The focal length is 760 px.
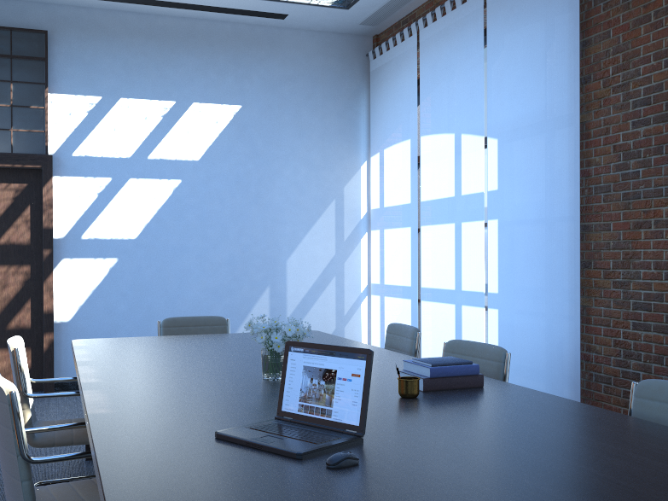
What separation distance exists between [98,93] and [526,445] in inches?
269

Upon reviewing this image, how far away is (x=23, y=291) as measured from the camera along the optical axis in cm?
772

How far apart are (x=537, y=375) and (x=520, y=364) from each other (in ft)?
0.73

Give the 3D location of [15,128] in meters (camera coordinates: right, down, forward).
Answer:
(-3.22, -1.23, 7.62)

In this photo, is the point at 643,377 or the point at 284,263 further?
the point at 284,263

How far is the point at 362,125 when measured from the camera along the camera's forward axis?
29.5 feet

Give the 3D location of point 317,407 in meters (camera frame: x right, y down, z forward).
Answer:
(-0.05, 0.51, 2.44)

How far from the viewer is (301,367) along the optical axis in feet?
8.26

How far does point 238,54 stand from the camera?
8.48 metres

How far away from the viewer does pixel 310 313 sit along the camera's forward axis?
8.74 meters

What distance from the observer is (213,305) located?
8349mm

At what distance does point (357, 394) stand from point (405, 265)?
18.8 ft

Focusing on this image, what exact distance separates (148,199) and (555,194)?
4.40 metres

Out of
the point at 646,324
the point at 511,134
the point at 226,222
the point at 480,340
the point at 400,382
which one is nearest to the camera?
the point at 400,382

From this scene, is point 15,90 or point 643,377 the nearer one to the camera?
point 643,377

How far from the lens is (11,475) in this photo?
281cm

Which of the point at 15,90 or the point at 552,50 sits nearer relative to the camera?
the point at 552,50

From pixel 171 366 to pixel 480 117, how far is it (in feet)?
12.7

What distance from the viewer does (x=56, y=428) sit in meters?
3.29

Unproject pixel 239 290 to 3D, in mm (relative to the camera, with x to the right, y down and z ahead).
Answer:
(-1062, 450, 8453)

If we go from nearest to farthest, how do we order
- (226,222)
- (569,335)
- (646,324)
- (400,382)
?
(400,382)
(646,324)
(569,335)
(226,222)

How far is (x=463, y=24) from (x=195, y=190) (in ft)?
10.9

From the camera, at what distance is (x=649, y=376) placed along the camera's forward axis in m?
4.86
